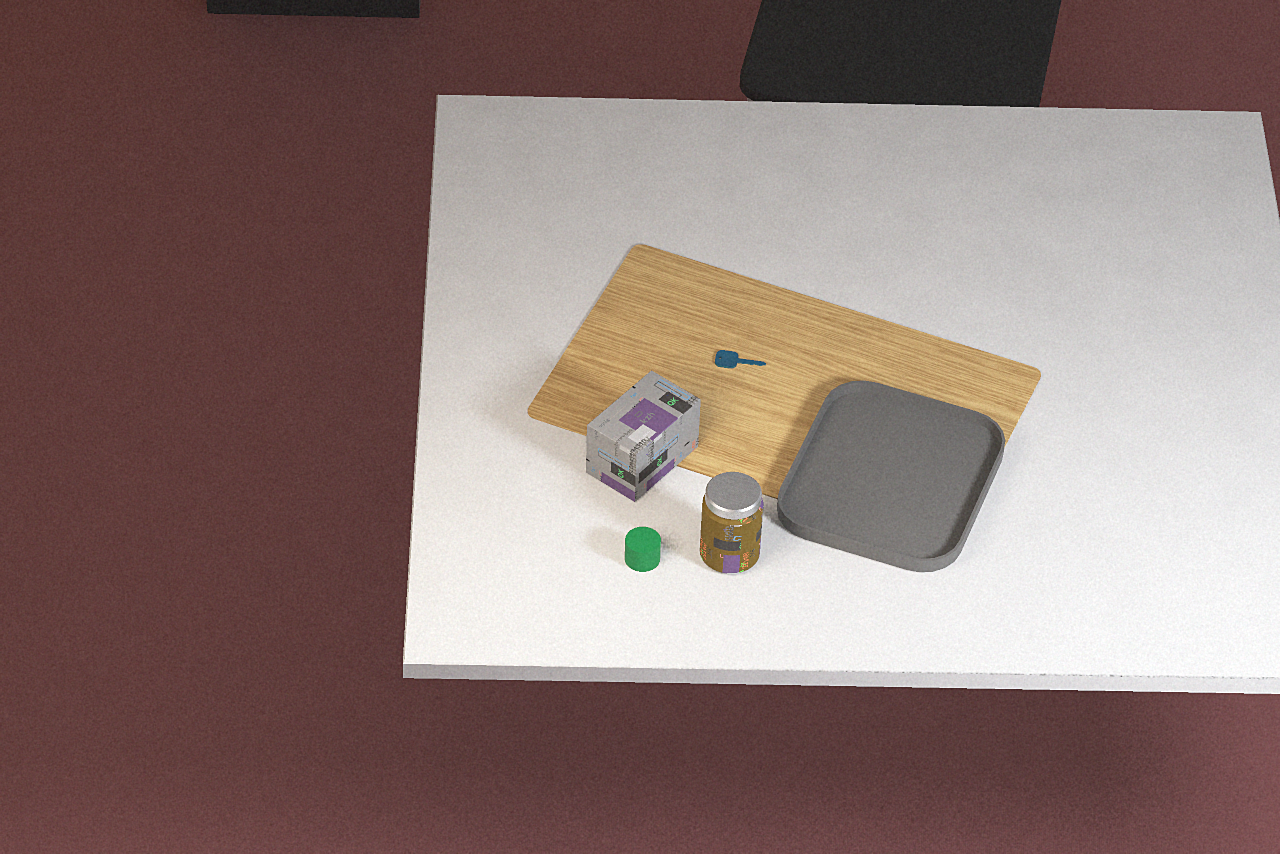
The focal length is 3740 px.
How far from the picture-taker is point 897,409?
4.348 meters

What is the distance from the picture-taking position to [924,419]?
14.232ft

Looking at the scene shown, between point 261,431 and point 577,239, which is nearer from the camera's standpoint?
point 577,239

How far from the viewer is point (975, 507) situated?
4.219m

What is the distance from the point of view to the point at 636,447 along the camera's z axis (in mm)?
4188

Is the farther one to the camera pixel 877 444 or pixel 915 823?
pixel 915 823

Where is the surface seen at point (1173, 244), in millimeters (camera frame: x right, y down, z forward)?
(651, -223, 4568)

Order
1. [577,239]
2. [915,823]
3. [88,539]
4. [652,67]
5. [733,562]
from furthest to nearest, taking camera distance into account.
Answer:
[652,67] → [88,539] → [915,823] → [577,239] → [733,562]

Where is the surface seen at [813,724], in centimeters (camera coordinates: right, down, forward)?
(24.3, 41.6, 523.3)

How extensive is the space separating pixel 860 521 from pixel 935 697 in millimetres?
1101

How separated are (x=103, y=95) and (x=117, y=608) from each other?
1.132 m

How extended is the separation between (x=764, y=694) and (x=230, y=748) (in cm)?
75.1

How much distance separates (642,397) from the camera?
4.244 m

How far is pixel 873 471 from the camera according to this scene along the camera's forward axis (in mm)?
4277

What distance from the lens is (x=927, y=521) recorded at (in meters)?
4.224

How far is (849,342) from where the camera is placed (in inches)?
174.37

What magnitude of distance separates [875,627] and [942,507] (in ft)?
0.647
